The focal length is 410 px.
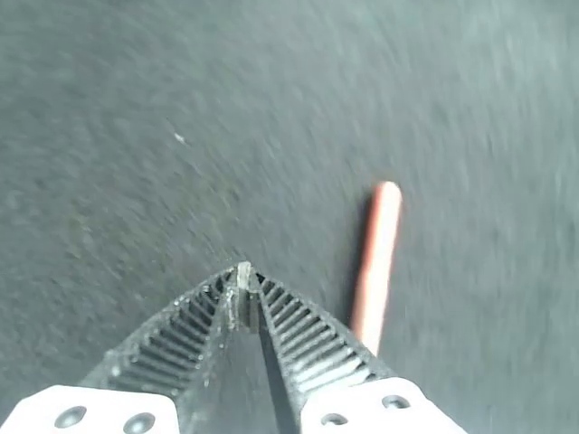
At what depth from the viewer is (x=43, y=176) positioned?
0.131 metres

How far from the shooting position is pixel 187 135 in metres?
0.132

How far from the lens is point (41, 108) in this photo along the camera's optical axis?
0.132 meters

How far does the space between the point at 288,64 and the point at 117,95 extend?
0.056 metres

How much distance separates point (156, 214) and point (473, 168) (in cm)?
10.4

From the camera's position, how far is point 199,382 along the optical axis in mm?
83

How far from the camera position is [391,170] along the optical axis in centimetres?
13.3

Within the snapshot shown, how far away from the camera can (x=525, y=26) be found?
13.4 cm

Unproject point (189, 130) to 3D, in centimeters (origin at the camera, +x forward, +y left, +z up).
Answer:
(13.2, 3.0, 2.6)

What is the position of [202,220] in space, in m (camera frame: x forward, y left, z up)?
(0.132, 0.026, -0.003)

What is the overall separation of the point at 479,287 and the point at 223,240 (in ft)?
0.275

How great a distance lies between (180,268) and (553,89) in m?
0.135

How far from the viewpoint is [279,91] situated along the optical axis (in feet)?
0.436

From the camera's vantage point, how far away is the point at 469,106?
134 millimetres

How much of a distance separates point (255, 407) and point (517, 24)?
0.493ft

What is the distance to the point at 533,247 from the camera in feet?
0.440

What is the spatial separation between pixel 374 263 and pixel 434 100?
5.6cm

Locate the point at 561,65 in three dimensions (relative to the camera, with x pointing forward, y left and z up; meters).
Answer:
(0.135, -0.092, 0.047)
